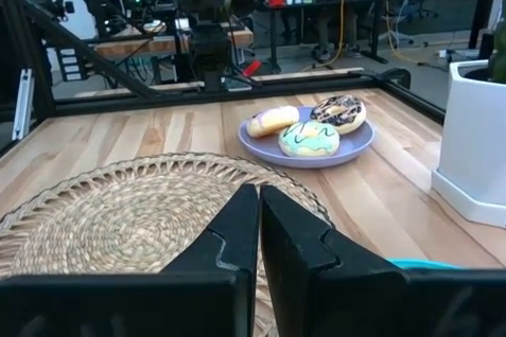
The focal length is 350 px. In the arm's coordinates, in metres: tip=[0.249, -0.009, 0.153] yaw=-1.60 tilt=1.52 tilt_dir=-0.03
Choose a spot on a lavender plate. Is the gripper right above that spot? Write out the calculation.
Lavender plate: at (350, 148)
Spot straight below the gripper: below the image
Gap right in the image: about 0.140 m
Gap up in the image: about 0.346 m
Image right, in the arm's axes = (cos(yaw), sin(yaw)) = (cos(-1.60), sin(-1.60)) = (-0.029, -1.000)
Image up, in the arm's axes = (-sin(yaw), cos(yaw)) = (1.000, -0.029)
Move = gap right * image right + gap up * image up = 0.140 * (-0.029, -1.000) + 0.346 * (1.000, -0.029) = (0.342, -0.150) m
New position = tip + move = (0.249, -0.009) + (0.342, -0.150) = (0.591, -0.159) m
Length of the move = sqrt(0.342^2 + (-0.150)^2) = 0.373 m
Lined up (within 0.02 m)? 0.373 >= 0.02, so no
